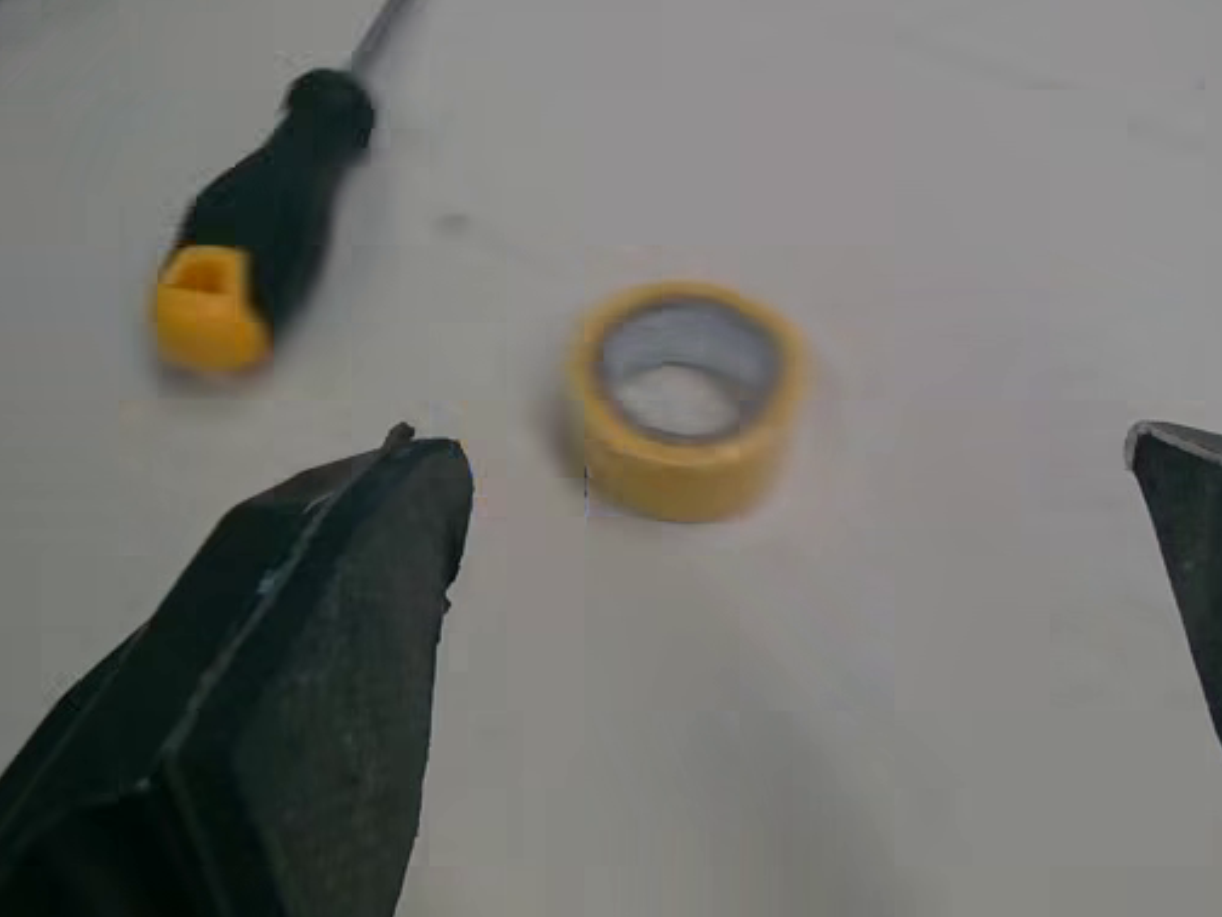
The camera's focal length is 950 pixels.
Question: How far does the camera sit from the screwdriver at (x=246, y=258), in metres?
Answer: 0.185 metres

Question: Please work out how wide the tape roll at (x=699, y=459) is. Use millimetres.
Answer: 43 millimetres

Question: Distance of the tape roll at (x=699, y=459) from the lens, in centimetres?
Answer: 17.1 centimetres

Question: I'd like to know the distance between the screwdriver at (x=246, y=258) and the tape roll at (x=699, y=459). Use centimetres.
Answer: 9.8 centimetres

